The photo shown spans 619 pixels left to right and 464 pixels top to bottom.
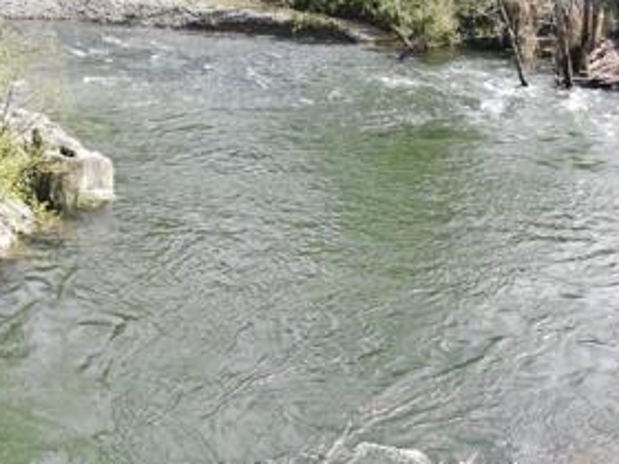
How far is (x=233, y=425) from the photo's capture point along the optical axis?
17293 millimetres

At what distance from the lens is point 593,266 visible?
2353 centimetres

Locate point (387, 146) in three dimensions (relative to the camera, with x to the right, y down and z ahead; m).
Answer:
(2.20, -2.37, 31.43)

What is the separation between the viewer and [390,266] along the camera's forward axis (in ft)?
77.3

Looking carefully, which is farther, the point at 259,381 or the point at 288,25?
the point at 288,25

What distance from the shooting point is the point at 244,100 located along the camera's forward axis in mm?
35618

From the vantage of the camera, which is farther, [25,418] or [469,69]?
[469,69]

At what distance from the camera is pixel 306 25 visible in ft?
150

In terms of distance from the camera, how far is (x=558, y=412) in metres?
17.7

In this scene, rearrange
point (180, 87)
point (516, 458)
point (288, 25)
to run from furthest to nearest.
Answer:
point (288, 25) → point (180, 87) → point (516, 458)

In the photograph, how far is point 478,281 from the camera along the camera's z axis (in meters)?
22.8

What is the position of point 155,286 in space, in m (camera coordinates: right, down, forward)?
(-3.03, 1.08, 22.37)

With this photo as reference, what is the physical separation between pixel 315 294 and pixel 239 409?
474cm

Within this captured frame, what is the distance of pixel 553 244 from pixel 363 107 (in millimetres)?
11967

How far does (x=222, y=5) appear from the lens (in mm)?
47920

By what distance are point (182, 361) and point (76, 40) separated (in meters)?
26.1

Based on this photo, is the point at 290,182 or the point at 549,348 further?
the point at 290,182

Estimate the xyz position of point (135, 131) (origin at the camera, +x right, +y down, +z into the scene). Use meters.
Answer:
(-4.85, -2.81, 32.05)

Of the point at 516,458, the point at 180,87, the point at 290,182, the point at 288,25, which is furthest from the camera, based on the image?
the point at 288,25

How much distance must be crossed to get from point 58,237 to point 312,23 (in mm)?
23425

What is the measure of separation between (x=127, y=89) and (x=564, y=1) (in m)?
16.0

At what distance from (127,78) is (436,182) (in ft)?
43.5

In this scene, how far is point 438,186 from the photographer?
2853cm
